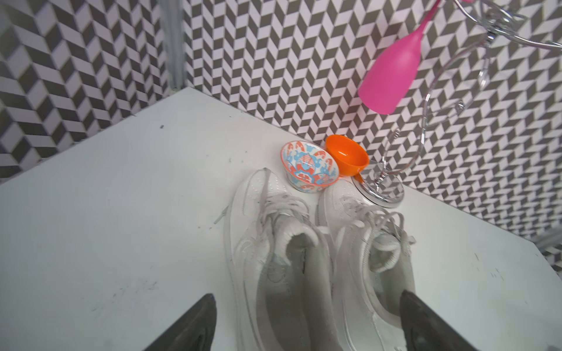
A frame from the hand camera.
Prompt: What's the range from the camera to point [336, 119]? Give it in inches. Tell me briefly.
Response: In camera coordinates, point [336, 119] has a depth of 20.3 inches.

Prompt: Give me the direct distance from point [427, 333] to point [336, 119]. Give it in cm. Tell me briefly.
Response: Point [336, 119] lies at a distance from point [427, 333] of about 49.7 centimeters.

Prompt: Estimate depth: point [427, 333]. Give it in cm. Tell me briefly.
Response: Looking through the camera, point [427, 333] is about 7.1 centimeters away.

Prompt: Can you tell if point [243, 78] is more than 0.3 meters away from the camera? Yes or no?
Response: Yes.

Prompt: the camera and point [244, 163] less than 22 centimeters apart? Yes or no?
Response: No.

